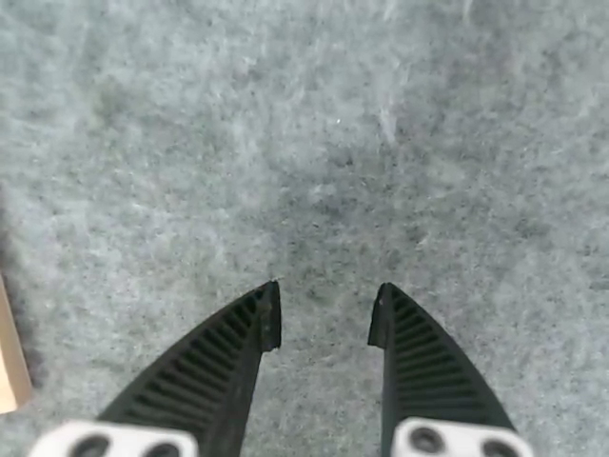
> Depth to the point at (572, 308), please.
15.2 cm
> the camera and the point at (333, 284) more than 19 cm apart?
no
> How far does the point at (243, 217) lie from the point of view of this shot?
13.8 cm
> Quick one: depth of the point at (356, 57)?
13.4 cm
